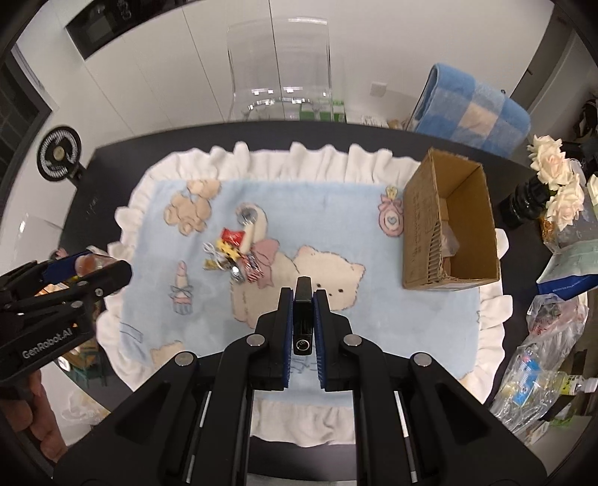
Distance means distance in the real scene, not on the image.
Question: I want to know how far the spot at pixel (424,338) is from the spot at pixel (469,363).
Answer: 0.129 m

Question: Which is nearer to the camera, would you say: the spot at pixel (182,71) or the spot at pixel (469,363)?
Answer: the spot at pixel (469,363)

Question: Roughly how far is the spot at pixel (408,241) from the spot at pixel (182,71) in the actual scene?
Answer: 1.455 m

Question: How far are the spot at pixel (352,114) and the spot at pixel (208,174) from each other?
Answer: 1.124 m

